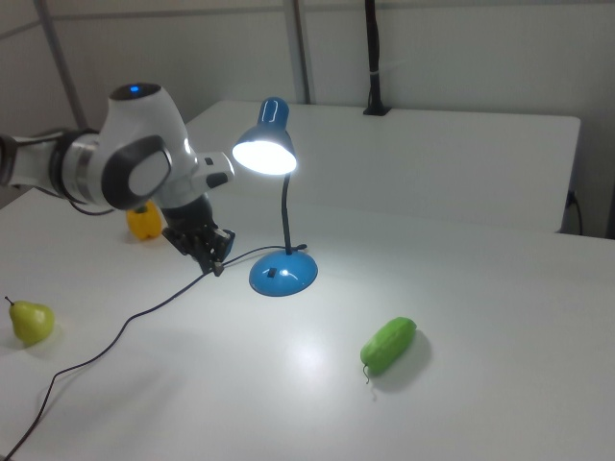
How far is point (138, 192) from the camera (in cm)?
75.4
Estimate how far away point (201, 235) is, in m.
0.94
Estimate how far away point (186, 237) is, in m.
0.95
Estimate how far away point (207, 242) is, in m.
0.95
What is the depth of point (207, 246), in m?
0.97
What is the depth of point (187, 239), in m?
0.95
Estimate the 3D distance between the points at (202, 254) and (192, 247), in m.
0.04
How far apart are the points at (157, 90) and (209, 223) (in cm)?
23.0
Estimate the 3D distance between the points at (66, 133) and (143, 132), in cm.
11.9
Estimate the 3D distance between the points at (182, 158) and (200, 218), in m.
0.11
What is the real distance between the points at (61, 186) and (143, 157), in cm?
12.2
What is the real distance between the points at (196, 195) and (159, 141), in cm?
12.0
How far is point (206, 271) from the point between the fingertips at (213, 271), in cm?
1.3
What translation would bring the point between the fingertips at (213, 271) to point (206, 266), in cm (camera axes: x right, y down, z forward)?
-1.2, -0.9, -0.5
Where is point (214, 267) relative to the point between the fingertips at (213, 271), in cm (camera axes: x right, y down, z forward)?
0.6, -0.9, -2.9
